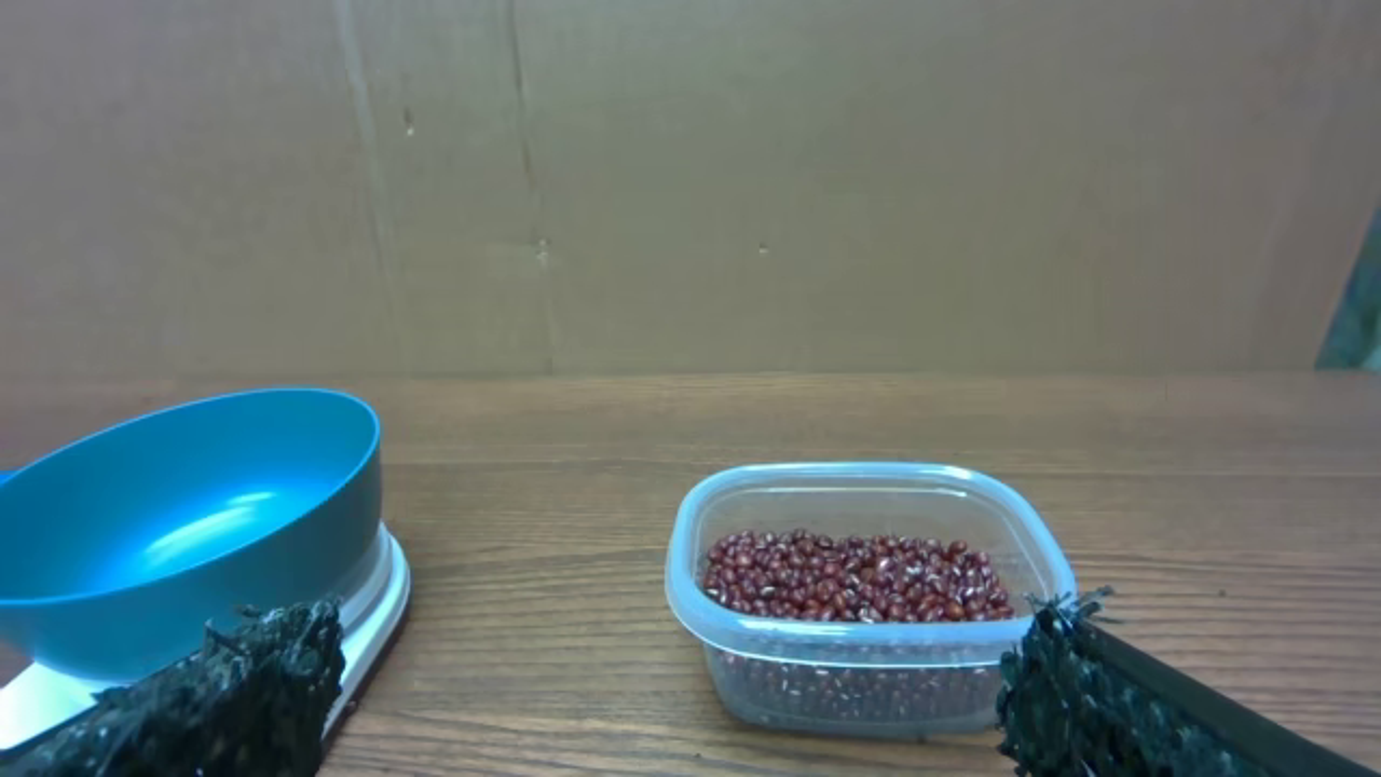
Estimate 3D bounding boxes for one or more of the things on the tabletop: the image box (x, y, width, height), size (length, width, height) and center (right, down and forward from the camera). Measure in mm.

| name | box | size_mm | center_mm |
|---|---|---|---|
| clear plastic container | [665, 462, 412, 278] | [154, 114, 72] | [72, 97, 308] |

